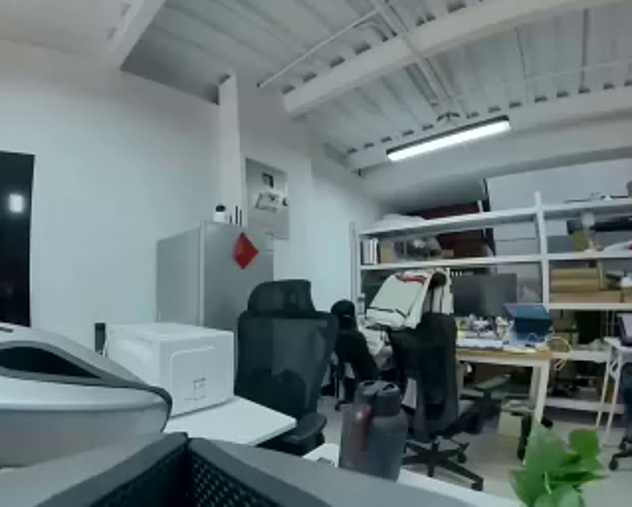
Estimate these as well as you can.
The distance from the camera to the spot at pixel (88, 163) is 4.5 ft.
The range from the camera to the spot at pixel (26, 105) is 3.6 ft.
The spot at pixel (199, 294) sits 4.5 ft from the camera.
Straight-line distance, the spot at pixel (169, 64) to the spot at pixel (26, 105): 3.8 ft.
